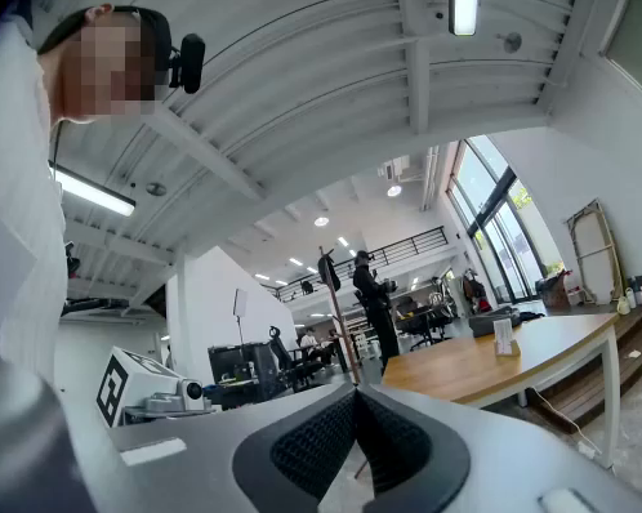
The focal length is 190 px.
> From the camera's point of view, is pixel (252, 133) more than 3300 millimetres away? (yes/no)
No
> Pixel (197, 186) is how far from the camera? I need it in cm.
191 centimetres
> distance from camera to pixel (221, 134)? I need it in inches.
60 inches
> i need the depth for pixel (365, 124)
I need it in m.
1.71 metres
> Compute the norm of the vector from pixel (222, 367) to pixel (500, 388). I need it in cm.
283 centimetres
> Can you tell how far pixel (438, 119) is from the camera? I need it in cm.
161 centimetres
